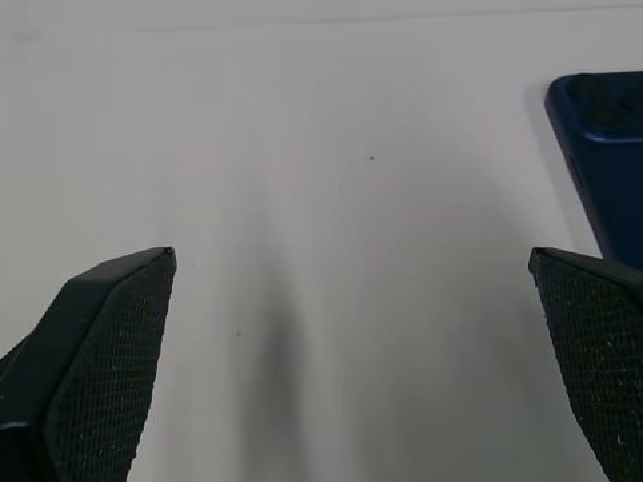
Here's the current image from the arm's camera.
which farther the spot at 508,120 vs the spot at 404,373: the spot at 508,120
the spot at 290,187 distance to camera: 0.200 m
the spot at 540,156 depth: 0.203 m
